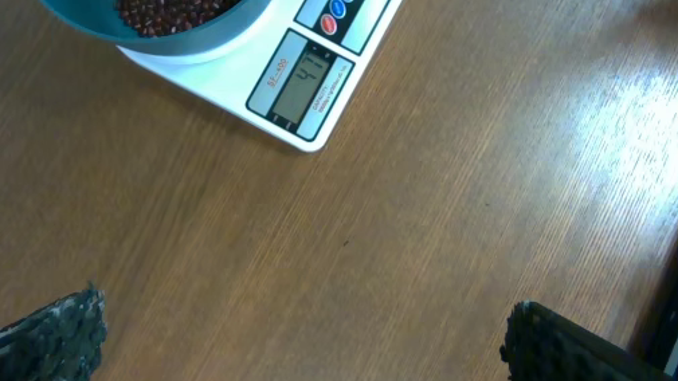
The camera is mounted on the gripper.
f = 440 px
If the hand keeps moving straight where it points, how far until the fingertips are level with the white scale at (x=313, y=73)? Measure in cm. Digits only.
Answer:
24.4
